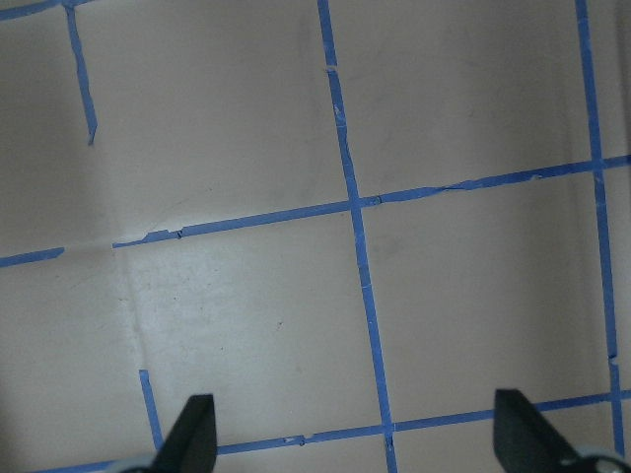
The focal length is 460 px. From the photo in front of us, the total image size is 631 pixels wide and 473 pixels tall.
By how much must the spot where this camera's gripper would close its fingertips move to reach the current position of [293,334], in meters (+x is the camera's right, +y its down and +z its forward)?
(-0.037, 0.043, 0.318)

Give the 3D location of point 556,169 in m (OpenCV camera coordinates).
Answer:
(0.235, -0.066, 0.447)

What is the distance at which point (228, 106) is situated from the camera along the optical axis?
44.9cm

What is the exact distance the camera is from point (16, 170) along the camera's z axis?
0.464m

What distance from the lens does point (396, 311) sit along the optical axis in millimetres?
471

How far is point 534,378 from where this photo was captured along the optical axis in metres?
0.477

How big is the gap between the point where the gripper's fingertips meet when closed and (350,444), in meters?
0.372

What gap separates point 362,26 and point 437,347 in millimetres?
328

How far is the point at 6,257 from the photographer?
47.6 cm

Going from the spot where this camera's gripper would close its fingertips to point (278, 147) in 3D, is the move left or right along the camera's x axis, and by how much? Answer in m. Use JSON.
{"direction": "left", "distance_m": 0.050}

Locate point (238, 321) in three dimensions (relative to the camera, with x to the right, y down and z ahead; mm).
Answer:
(-82, 88, 478)

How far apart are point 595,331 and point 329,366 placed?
276 millimetres

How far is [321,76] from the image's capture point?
442mm

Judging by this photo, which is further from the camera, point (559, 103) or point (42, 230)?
point (42, 230)

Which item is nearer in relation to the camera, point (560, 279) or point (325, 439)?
point (560, 279)

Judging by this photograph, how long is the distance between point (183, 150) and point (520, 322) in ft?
1.257

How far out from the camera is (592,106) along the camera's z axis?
17.24 inches

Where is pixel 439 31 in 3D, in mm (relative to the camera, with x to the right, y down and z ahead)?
(116, -196, 433)

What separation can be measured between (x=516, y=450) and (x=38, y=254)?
491 millimetres

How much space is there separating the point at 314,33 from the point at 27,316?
417 mm

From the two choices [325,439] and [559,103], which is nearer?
[559,103]

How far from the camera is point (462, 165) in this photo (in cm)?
44.9

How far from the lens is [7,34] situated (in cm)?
44.7

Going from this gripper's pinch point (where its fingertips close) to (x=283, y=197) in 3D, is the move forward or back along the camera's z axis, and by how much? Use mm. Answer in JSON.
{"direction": "forward", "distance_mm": 299}

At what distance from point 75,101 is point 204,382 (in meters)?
0.316
